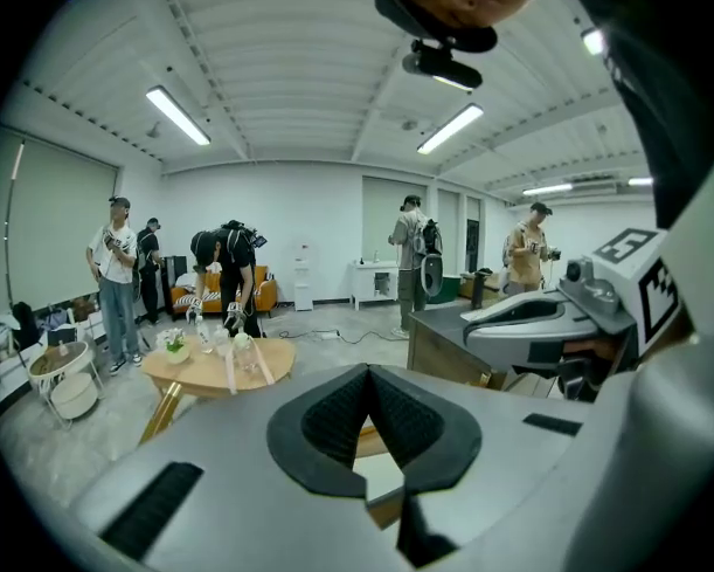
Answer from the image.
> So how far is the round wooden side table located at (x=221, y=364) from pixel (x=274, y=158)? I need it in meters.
about 3.15 m
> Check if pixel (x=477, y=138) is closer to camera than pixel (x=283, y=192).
yes
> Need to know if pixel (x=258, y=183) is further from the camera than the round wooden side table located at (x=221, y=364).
yes
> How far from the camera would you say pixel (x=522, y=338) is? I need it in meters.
about 0.10 m
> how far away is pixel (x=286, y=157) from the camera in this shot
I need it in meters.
about 2.50 m
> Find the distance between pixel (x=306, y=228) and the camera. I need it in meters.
about 2.97 m
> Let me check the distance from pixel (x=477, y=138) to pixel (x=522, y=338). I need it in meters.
about 3.35 m
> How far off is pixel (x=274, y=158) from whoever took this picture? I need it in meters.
about 2.46 m
